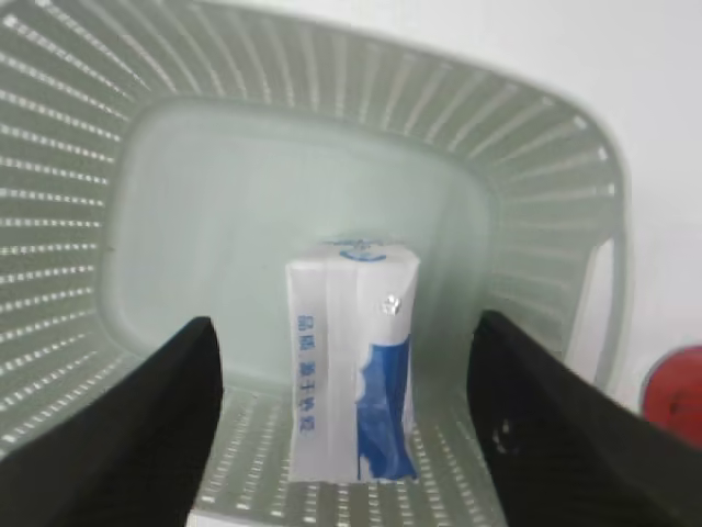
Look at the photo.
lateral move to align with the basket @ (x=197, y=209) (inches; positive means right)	-2.6
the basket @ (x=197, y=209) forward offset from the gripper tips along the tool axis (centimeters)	13.5
